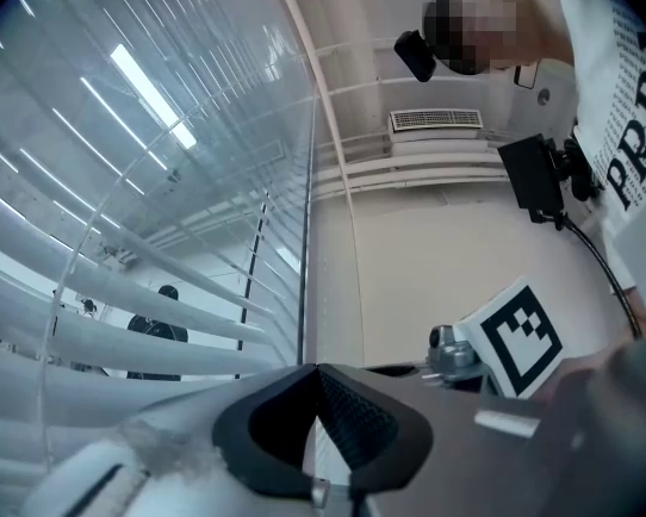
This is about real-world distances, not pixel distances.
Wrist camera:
what is distance between pixel 424,132 and pixel 424,201
=> 92 centimetres.
Quick one: depth of pixel 424,132?
=> 170 centimetres.
distance camera pixel 445,143
=> 172 centimetres.
